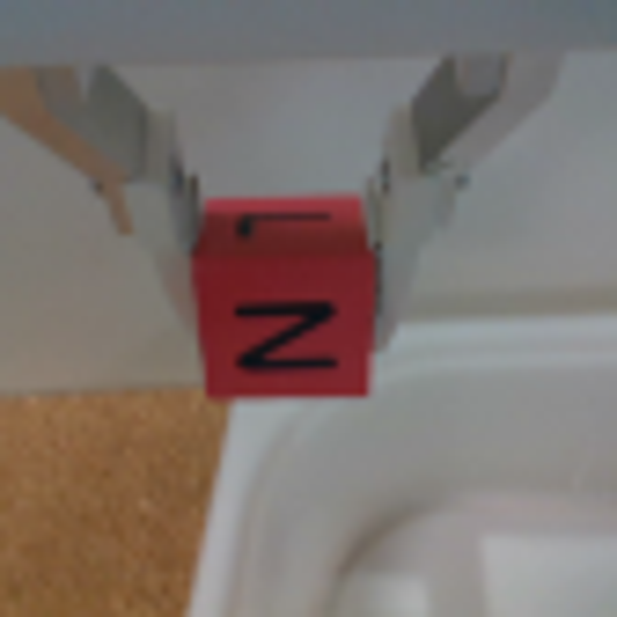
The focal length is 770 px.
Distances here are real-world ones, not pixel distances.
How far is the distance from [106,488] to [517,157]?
0.253 meters

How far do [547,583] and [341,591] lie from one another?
0.087m

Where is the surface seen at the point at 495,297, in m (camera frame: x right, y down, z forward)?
(0.087, -0.006, 0.373)

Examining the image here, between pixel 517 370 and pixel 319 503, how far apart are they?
9.7 cm

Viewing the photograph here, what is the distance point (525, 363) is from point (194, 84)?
169 mm

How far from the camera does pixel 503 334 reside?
30.7cm

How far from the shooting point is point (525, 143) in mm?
309

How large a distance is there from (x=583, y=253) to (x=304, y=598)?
0.195 metres

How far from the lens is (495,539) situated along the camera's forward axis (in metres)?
0.345

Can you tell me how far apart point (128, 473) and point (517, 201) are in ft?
0.761

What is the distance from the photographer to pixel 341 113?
0.992ft

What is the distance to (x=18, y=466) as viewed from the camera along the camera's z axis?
407mm

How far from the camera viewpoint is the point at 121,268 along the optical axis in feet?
1.205

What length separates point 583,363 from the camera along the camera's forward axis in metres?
0.305

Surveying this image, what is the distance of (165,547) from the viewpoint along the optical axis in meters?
0.364

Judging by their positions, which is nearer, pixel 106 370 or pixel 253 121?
pixel 253 121

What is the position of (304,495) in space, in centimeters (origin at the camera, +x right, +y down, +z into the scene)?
(-0.4, 7.5, 30.9)

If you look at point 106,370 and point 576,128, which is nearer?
point 576,128

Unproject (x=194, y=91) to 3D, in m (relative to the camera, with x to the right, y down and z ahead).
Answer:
(-0.047, -0.084, 0.299)

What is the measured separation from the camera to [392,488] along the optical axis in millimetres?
346
